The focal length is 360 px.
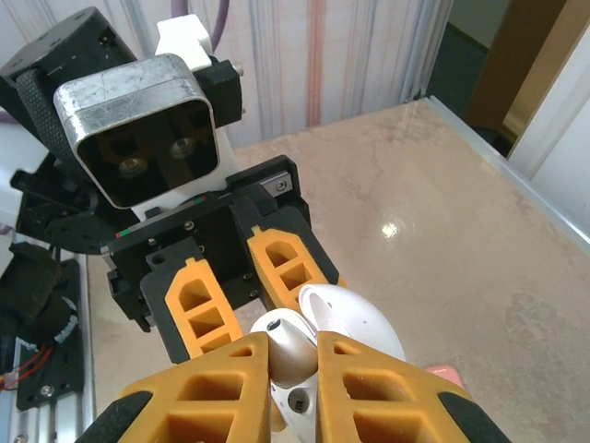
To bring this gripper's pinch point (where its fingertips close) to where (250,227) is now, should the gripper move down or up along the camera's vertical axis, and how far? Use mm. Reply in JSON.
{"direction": "up", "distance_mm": 33}

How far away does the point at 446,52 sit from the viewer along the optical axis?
2.600 metres

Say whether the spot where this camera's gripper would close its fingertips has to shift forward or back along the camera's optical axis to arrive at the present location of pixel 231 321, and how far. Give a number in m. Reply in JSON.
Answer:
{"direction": "forward", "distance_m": 0.036}

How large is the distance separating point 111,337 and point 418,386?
0.503 meters

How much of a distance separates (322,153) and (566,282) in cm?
43.8

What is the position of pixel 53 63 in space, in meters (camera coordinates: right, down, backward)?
(-0.110, -0.071, -0.162)

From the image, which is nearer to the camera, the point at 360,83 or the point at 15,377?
the point at 15,377

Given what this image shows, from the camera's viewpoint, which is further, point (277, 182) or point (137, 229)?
point (277, 182)

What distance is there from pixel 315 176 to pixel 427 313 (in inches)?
11.71

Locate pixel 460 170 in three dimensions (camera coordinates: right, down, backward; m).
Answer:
(0.299, -0.091, -0.654)

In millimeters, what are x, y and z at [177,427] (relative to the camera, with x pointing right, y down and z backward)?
(-20, 35, -60)

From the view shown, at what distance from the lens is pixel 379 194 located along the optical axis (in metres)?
0.621

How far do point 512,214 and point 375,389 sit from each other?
61.9 centimetres

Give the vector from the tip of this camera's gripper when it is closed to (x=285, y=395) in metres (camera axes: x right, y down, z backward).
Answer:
(-0.004, 0.017, -0.013)

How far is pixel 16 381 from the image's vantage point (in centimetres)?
41.5

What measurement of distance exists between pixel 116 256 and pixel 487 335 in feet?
1.552

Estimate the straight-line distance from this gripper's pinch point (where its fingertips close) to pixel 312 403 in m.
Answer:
0.023

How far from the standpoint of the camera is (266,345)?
8.4 centimetres

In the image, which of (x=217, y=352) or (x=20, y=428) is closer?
(x=217, y=352)

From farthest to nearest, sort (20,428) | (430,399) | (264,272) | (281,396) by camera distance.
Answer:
(20,428), (264,272), (281,396), (430,399)

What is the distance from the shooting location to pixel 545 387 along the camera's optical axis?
1.395 feet

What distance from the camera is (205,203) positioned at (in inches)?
6.25

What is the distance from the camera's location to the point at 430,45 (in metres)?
0.744

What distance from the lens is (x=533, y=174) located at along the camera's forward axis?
70.6cm

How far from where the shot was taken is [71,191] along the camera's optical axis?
0.234m

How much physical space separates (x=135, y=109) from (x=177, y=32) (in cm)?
5.0

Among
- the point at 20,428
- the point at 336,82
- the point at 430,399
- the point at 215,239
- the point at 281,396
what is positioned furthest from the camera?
the point at 336,82
